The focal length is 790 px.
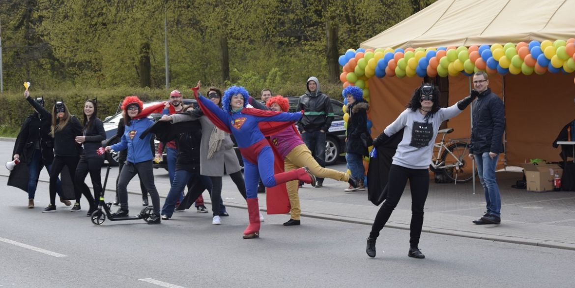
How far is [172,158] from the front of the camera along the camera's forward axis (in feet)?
38.3

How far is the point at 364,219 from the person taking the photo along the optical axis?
1035 centimetres

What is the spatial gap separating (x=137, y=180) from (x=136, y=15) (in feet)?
65.1

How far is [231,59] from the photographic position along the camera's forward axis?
149 feet

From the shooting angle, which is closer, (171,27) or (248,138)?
(248,138)

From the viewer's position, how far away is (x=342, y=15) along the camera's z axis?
103 ft

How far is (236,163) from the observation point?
10891mm

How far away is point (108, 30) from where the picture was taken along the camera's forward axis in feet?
122

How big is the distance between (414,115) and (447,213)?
3.29 m

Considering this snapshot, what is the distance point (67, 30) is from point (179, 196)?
95.1 ft

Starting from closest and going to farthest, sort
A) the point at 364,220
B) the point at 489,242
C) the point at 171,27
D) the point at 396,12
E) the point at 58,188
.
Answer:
1. the point at 489,242
2. the point at 364,220
3. the point at 58,188
4. the point at 396,12
5. the point at 171,27

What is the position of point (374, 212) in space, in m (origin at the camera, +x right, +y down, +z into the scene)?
(1.20, 0.95, 10.96)

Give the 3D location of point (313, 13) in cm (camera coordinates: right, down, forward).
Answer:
(108, -544, 3303)

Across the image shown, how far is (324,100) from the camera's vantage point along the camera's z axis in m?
14.5

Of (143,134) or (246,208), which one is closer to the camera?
(143,134)

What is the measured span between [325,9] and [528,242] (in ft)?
81.7

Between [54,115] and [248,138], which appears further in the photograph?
[54,115]

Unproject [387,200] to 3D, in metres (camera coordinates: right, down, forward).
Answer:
(0.98, 0.56, 7.80)

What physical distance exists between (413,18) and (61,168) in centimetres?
704

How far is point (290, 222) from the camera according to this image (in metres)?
10.3

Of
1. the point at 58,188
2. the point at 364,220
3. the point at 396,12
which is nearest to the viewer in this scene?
the point at 364,220

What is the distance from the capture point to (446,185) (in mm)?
14281

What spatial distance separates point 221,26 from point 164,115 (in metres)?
25.7
